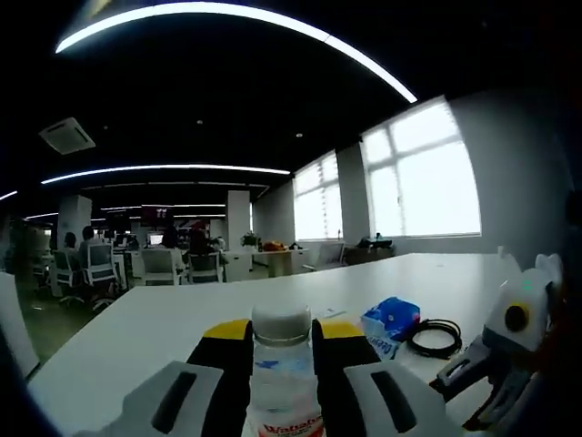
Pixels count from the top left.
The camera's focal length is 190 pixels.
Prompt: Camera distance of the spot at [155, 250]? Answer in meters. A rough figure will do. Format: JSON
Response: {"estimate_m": 2.13}

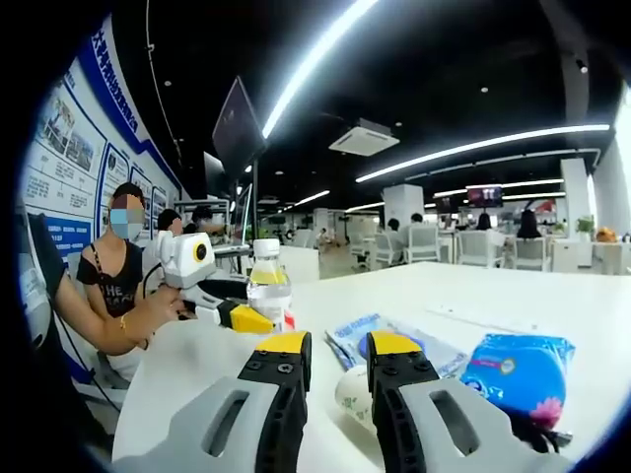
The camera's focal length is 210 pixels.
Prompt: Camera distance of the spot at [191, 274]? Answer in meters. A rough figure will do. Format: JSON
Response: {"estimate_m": 0.23}

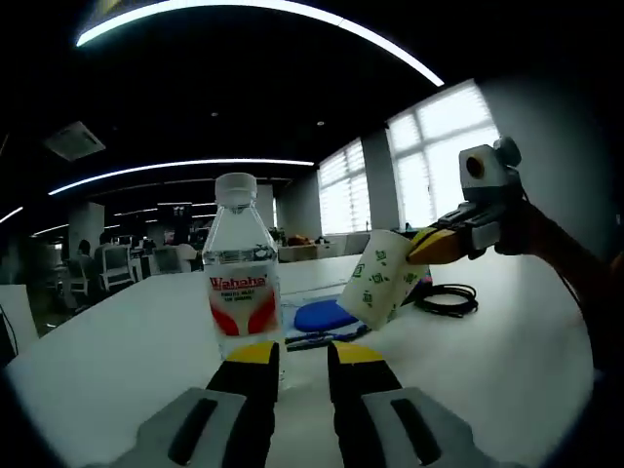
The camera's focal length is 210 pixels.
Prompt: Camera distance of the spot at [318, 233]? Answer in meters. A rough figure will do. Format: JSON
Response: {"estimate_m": 5.05}

